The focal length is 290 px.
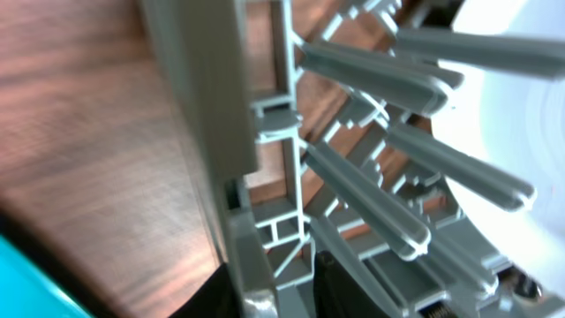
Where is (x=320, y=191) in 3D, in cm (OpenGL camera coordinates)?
(2.5, -2.1, -19.5)

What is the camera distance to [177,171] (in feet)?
0.506

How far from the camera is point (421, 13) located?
0.156 m

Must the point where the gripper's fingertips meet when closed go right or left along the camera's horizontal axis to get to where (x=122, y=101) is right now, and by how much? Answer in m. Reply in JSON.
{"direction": "left", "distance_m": 0.072}

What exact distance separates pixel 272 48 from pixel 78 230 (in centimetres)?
13.8

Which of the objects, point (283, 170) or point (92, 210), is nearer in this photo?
point (92, 210)

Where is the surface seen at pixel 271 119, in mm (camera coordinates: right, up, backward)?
(-6, 21, -148)

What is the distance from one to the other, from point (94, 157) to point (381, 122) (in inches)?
6.35

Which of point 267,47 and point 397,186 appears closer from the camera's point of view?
point 267,47

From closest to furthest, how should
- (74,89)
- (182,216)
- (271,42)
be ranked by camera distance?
1. (74,89)
2. (271,42)
3. (182,216)

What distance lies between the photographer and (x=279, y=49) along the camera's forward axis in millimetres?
143

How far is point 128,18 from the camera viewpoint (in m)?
0.117

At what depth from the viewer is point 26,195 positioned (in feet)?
0.434

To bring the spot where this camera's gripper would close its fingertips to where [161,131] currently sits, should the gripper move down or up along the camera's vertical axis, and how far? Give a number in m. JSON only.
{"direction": "up", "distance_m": 0.048}

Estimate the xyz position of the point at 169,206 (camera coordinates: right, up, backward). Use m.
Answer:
(-0.064, -0.026, -0.162)

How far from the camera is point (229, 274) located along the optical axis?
73 millimetres

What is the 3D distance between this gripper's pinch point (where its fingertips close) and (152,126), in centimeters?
9.2

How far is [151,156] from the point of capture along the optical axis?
0.146 meters

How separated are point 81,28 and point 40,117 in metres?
0.042

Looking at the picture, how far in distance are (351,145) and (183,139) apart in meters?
0.105

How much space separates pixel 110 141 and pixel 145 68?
39mm

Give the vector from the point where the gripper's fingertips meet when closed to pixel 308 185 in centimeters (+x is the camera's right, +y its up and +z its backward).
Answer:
(1.8, 1.7, -9.6)

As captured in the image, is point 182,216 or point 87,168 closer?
point 87,168

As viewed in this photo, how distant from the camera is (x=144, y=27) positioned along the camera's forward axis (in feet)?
0.395

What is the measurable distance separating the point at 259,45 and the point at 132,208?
109 millimetres

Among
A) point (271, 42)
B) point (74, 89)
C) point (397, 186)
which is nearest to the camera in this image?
point (74, 89)

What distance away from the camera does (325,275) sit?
7.5 cm
